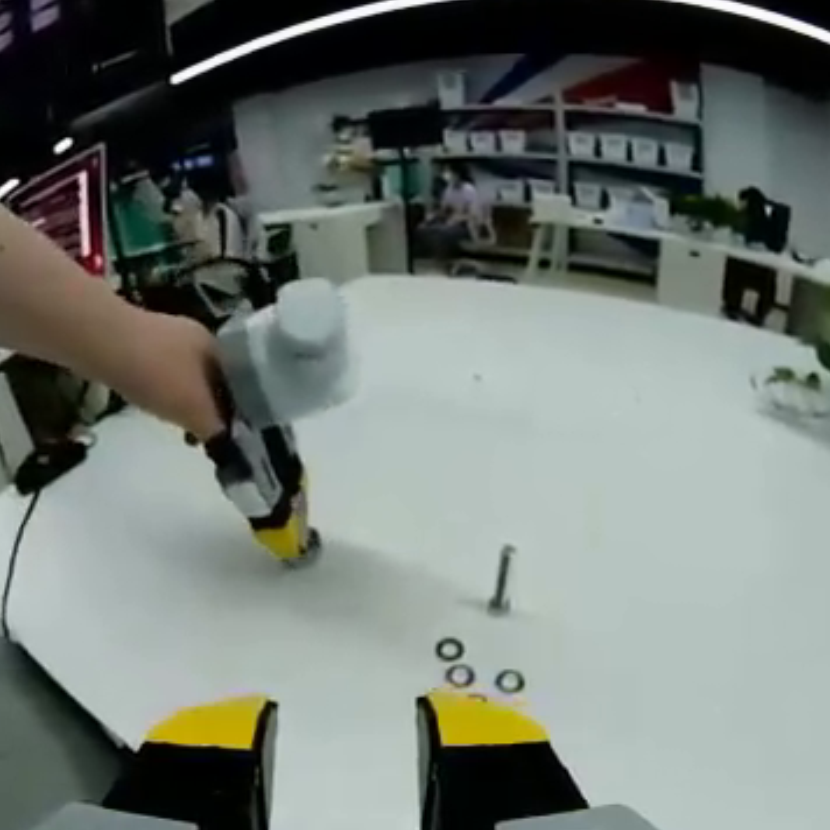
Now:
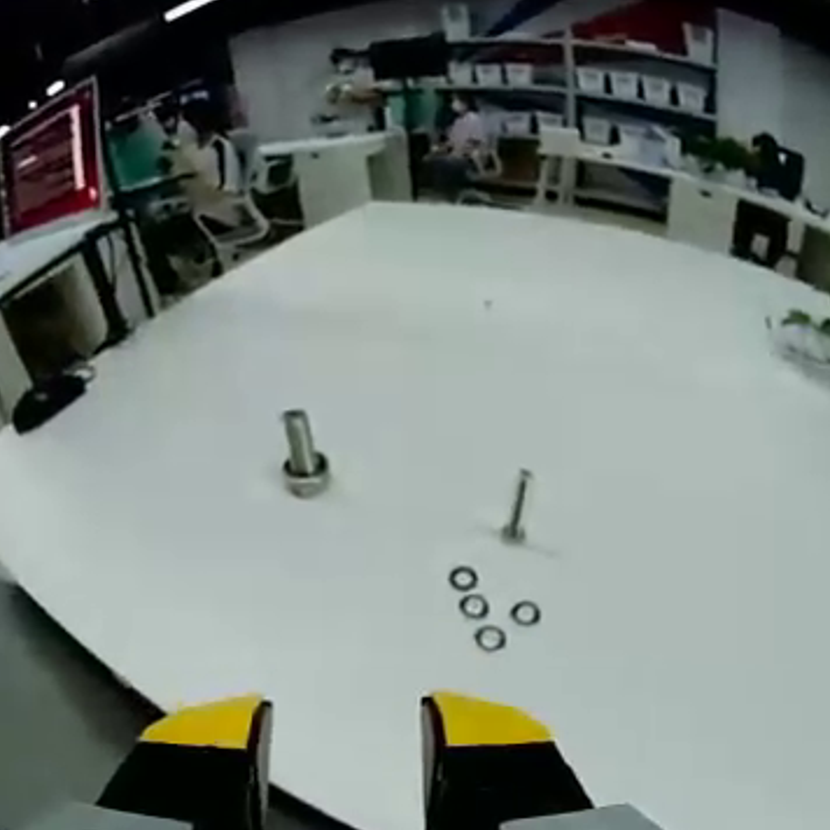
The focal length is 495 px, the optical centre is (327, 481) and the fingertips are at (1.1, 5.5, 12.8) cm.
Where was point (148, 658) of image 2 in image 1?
[146, 722]
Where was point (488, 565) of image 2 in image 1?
[474, 636]
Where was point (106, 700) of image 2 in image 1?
[105, 761]
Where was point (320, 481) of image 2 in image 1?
[312, 555]
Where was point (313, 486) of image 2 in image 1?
[306, 559]
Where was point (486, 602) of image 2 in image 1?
[471, 672]
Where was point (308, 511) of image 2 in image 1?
[301, 583]
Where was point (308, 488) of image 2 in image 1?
[301, 561]
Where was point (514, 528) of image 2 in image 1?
[498, 600]
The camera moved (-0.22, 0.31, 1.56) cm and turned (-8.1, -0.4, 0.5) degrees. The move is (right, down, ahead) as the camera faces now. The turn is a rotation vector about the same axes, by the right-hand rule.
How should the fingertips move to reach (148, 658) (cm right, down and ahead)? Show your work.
Match in image 1: (146, 722)
Lens distortion: too large to triangulate
Estimated depth: about 29.7 cm
Right of the camera: about -11.9 cm
Down from the camera: about 11.7 cm
From the fingertips = (right, down, depth) - fingertips = (-11.9, 11.7, 29.7) - (1.1, 5.5, 12.8) = (-13.0, 6.2, 16.9) cm
Would the fingertips close on that exact spot? no
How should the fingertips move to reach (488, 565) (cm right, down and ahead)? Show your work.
Match in image 1: (474, 636)
Lens distortion: too large to triangulate
Estimated depth: about 31.5 cm
Right of the camera: about 10.7 cm
Down from the camera: about 5.6 cm
From the fingertips = (right, down, depth) - fingertips = (10.7, 5.6, 31.5) - (1.1, 5.5, 12.8) = (9.6, 0.1, 18.7) cm
Would the fingertips close on that exact spot? no
